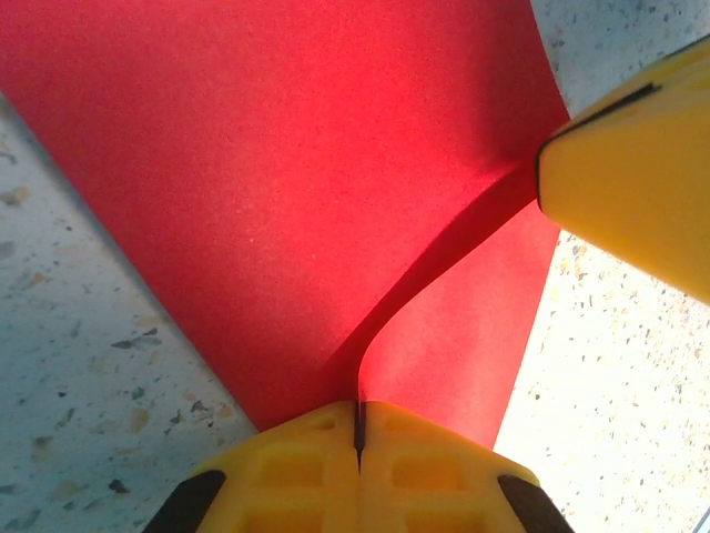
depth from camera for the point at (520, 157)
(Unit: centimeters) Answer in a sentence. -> The point at (520, 157) has a depth from the camera of 10.3 centimeters.
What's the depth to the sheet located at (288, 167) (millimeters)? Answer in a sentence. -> From the lens, the sheet located at (288, 167) is about 76 millimeters away.
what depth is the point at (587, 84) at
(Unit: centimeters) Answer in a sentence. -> The point at (587, 84) sits 11.0 centimeters from the camera.
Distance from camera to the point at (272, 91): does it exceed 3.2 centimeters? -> yes
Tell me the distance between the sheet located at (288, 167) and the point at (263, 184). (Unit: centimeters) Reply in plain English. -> Straight-line distance, the sheet located at (288, 167) to the point at (263, 184): 0.6 centimeters.
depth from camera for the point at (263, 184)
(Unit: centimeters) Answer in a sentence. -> The point at (263, 184) lies at roughly 7.4 centimeters from the camera.
